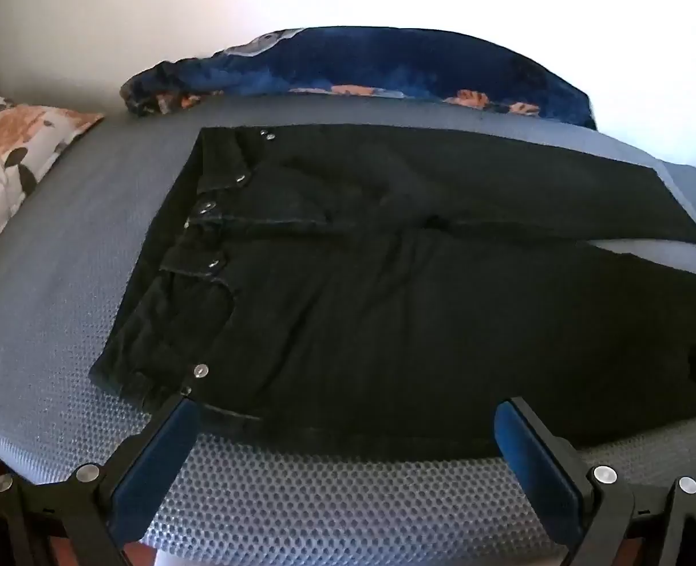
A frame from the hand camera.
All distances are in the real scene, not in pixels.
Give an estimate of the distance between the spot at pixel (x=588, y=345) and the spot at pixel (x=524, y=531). 164 mm
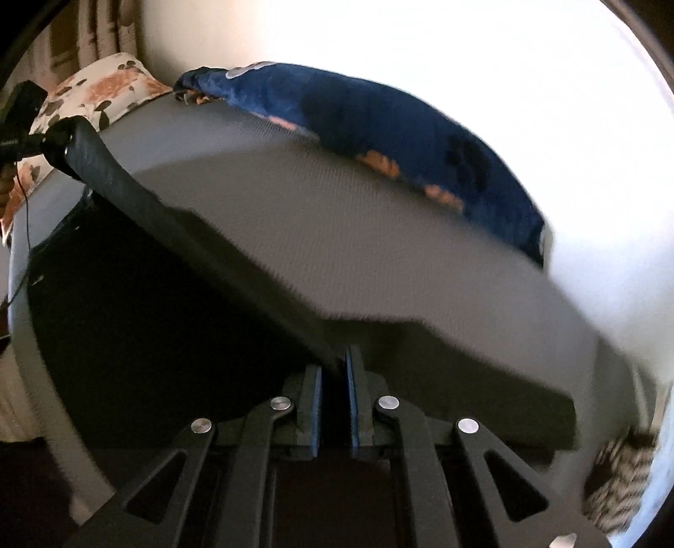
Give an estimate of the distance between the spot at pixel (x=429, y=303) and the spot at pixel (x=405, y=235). 90 mm
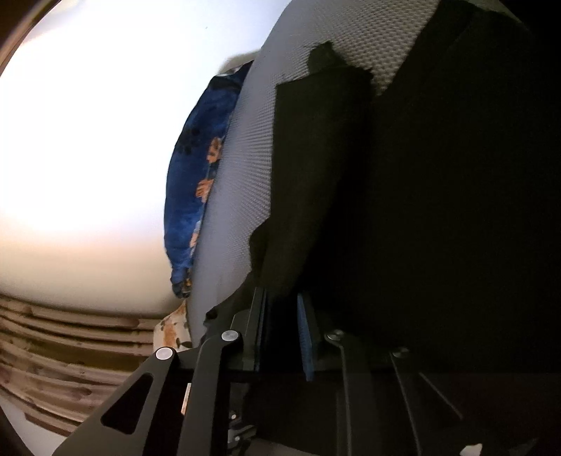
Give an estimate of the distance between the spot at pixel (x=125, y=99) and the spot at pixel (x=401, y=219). 563 mm
